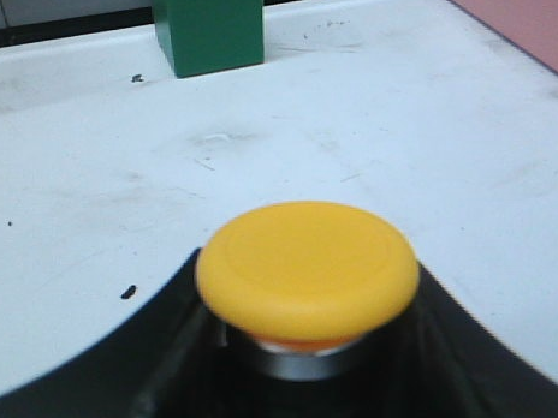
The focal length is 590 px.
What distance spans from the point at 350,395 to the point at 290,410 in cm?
1.0

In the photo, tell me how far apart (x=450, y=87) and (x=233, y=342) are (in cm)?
24.1

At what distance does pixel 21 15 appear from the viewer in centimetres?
32.5

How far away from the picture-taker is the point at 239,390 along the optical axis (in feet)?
0.343

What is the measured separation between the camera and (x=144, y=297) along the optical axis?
0.672 ft

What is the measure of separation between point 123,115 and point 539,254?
192 mm

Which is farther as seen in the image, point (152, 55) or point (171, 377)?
point (152, 55)

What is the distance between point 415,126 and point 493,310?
10.7 centimetres

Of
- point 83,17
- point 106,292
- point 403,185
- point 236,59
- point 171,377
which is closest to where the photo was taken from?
point 171,377

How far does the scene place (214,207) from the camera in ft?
0.776

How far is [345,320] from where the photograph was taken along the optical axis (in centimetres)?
9.2

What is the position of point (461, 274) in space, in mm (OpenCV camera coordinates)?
(66, 24, 212)

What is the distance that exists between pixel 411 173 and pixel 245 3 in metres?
0.120

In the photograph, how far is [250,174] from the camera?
0.252 meters

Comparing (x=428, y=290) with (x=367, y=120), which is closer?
(x=428, y=290)

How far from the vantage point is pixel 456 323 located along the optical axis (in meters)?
0.093

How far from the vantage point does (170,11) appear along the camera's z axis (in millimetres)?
281

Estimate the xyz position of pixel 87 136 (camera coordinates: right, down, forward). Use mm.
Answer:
(-86, -33, 269)

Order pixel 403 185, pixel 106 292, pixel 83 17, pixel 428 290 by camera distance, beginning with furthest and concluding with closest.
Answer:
pixel 83 17, pixel 403 185, pixel 106 292, pixel 428 290

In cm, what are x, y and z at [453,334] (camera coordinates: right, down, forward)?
(2.6, 1.9, 9.0)

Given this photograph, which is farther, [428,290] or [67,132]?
[67,132]

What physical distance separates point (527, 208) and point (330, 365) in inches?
6.66

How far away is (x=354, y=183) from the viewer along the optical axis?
249 mm
